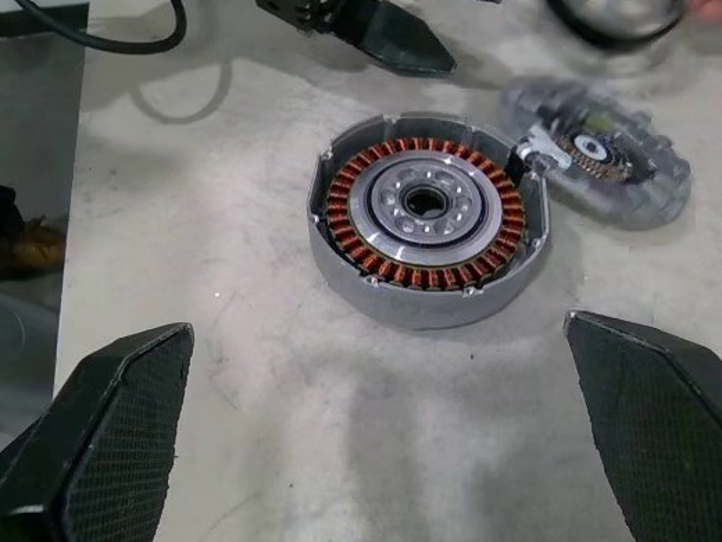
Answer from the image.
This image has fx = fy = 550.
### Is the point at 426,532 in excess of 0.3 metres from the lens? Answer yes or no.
No

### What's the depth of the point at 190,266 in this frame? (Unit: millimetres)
219 millimetres

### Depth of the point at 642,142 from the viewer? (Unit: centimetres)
25.5 centimetres

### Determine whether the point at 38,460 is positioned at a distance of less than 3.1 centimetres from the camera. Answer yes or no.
No

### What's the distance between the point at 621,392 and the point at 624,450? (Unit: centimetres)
0.9 centimetres

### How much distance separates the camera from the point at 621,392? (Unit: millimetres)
85 millimetres

